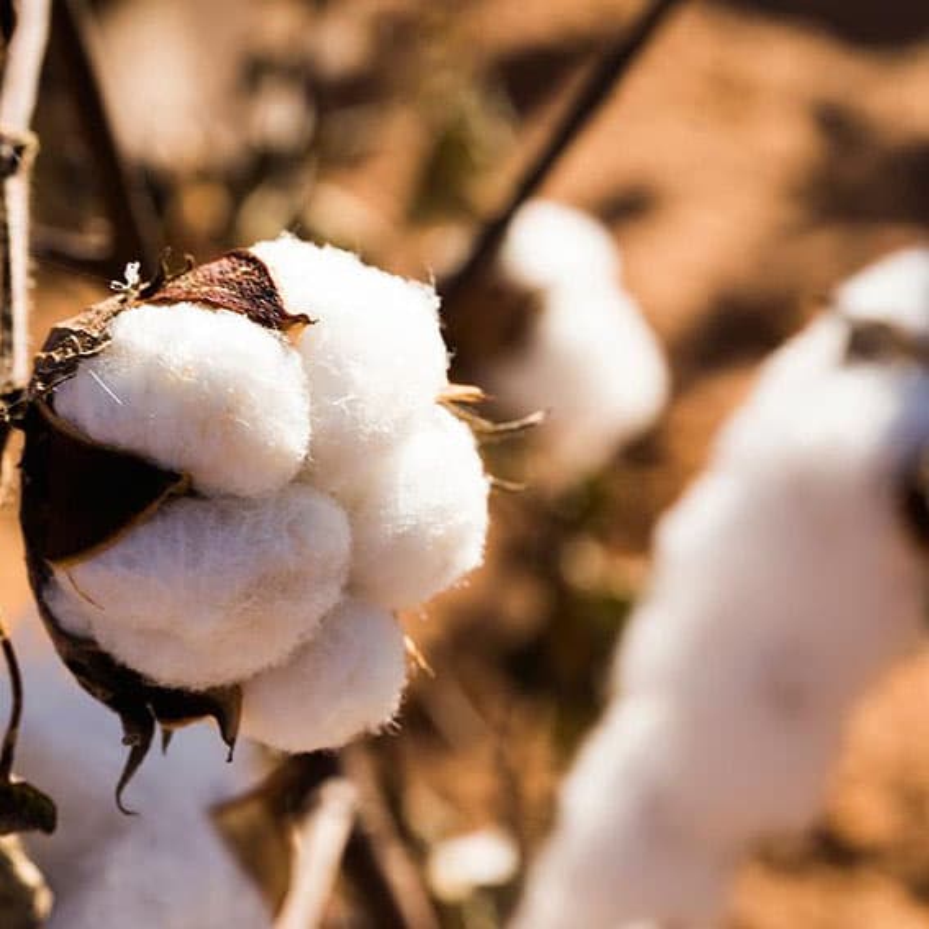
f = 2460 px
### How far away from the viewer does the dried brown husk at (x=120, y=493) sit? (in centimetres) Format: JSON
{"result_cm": 32.0}

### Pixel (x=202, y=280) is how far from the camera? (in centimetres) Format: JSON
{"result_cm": 32.8}

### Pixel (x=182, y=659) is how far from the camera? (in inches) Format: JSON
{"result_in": 12.9}

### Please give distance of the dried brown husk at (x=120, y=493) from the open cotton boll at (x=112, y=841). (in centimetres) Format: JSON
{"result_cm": 10.0}

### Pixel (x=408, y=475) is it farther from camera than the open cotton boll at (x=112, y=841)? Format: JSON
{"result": false}

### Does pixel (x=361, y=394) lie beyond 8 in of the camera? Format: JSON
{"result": true}

